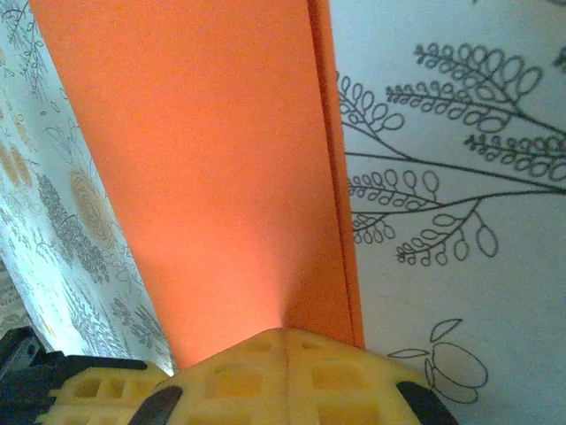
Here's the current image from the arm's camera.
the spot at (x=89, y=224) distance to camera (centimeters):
17.2
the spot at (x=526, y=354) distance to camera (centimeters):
5.2
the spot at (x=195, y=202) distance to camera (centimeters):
9.9
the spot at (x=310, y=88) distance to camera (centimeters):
6.0
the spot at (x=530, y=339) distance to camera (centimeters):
5.1
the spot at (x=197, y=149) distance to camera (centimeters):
8.9
